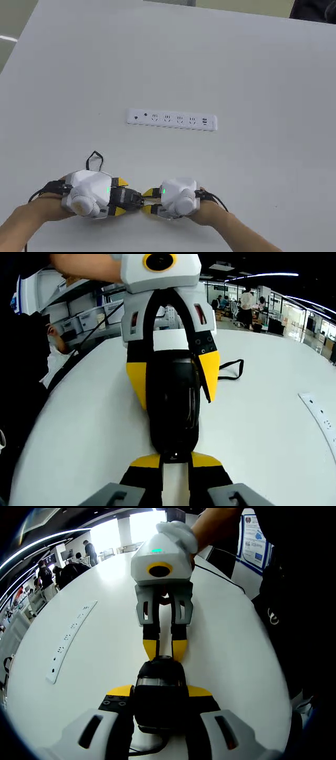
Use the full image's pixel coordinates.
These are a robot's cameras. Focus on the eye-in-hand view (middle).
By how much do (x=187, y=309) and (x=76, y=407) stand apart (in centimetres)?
23.2

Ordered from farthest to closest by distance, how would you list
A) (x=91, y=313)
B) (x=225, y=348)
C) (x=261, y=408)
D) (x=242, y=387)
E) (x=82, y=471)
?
(x=91, y=313)
(x=225, y=348)
(x=242, y=387)
(x=261, y=408)
(x=82, y=471)

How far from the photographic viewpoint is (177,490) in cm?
8.9

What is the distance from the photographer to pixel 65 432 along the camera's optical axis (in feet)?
0.491

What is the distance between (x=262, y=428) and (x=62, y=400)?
1.170 feet

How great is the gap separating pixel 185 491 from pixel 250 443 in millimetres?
87

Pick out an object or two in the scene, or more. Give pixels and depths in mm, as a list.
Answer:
- tape (172, 405): 98 mm
- blade hook (173, 456): 102 mm

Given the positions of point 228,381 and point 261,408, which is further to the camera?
point 228,381

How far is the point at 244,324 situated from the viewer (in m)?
3.501

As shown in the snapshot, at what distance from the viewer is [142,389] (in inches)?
5.00

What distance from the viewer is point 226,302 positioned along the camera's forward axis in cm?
457.1

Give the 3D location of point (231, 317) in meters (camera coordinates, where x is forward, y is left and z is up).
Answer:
(4.361, -2.429, 2.493)

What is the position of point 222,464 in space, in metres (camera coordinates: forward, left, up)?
(0.104, -0.054, -0.083)

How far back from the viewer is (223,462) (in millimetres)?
105

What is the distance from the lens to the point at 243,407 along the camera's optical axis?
0.534 ft

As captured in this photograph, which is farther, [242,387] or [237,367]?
[237,367]

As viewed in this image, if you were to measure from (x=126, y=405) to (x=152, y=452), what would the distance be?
8.6cm

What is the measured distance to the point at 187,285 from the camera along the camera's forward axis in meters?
0.116
